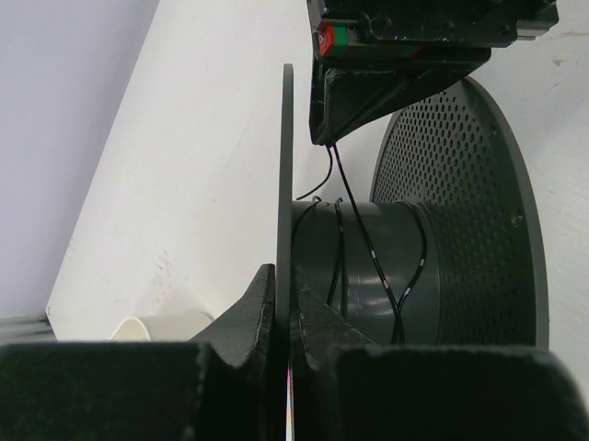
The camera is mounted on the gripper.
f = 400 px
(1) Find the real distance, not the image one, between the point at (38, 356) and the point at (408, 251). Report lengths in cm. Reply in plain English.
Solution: Straight-line distance, the point at (38, 356) to the point at (408, 251): 16.8 centimetres.
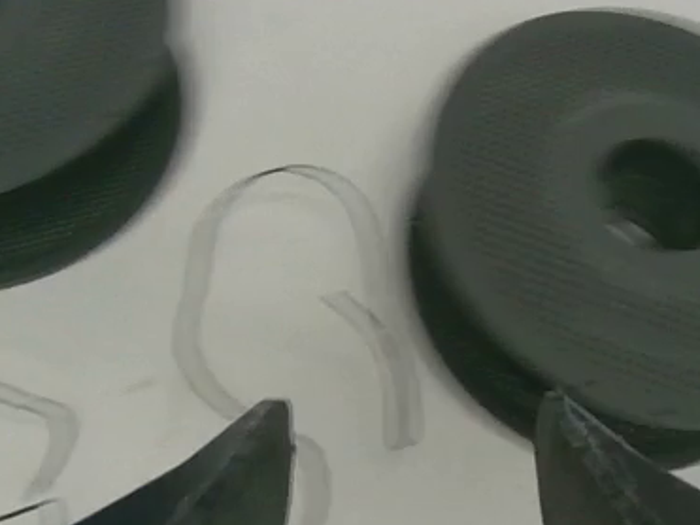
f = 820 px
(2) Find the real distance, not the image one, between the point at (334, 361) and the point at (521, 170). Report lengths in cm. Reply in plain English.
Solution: Straight-line distance, the point at (334, 361) to the point at (521, 170): 11.2 centimetres.
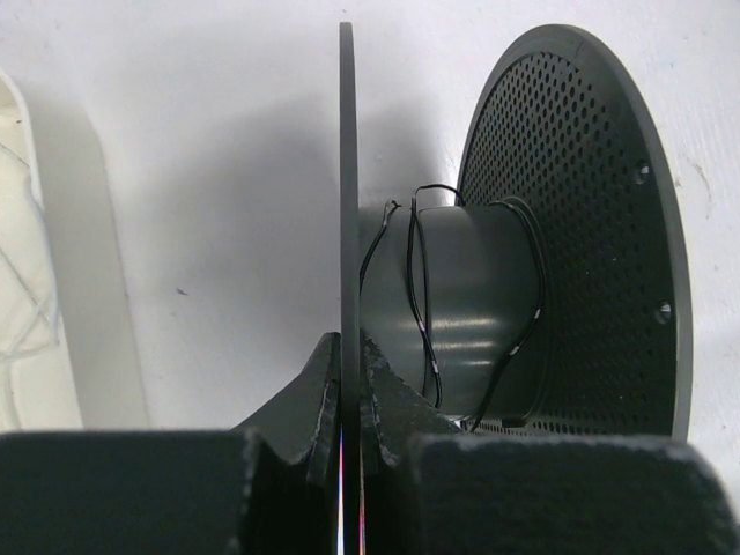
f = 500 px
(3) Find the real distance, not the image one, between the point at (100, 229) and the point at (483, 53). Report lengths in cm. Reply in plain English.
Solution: Straight-line distance, the point at (100, 229) to the point at (483, 53): 23.1 centimetres.
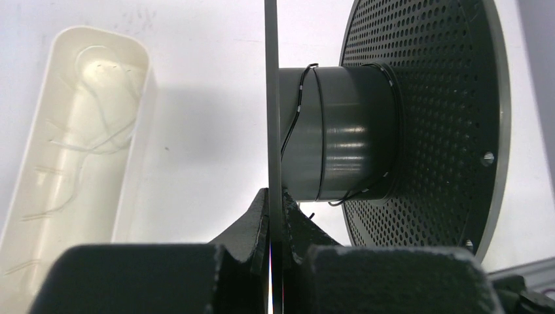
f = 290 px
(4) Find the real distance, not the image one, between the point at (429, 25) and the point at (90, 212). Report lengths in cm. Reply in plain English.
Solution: Straight-line distance, the point at (429, 25) to the point at (90, 212): 41.7 centimetres.
